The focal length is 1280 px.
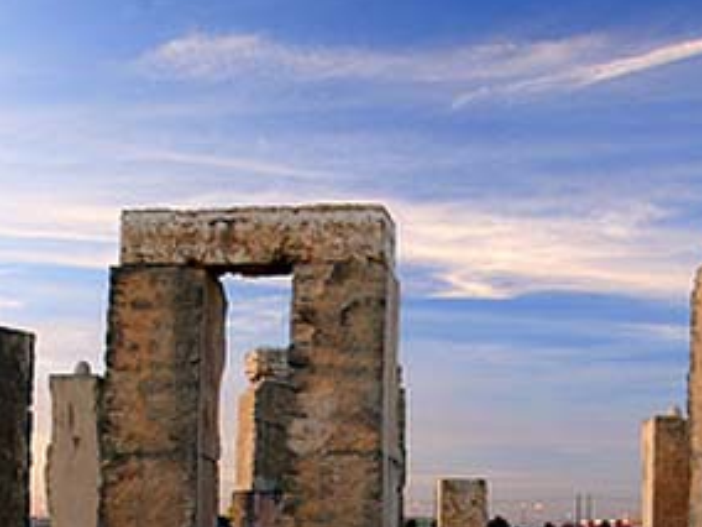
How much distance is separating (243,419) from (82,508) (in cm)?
265

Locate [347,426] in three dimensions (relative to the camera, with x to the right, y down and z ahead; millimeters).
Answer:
(-28, 1340, 10594)

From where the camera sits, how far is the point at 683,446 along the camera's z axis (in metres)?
16.3

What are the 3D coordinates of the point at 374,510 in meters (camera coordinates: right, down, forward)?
(0.18, 2.01, 10.42)

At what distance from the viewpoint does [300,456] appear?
10650mm

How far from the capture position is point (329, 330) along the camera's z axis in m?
10.7

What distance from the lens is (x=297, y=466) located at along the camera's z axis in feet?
34.9

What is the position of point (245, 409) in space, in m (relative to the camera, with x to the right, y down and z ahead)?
(-1.48, 2.11, 18.83)

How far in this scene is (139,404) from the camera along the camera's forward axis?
11022 mm

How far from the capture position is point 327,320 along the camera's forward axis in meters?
10.8

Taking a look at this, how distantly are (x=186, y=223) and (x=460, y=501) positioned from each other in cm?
837

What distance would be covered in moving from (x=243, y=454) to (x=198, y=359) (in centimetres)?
765

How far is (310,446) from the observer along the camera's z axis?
34.9ft

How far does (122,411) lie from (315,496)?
1784 mm

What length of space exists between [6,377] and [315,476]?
305 centimetres

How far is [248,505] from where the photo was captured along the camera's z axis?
15.4 meters

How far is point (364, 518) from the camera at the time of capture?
1043cm
